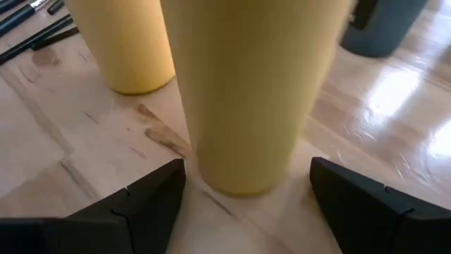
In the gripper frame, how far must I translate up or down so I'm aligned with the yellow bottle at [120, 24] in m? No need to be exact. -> Up by 0.06 meters
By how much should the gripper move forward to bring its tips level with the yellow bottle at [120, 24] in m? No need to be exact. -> 0.02 meters
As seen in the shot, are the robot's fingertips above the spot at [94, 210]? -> Yes
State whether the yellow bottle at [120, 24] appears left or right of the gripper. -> Left
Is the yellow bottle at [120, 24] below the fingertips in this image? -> No
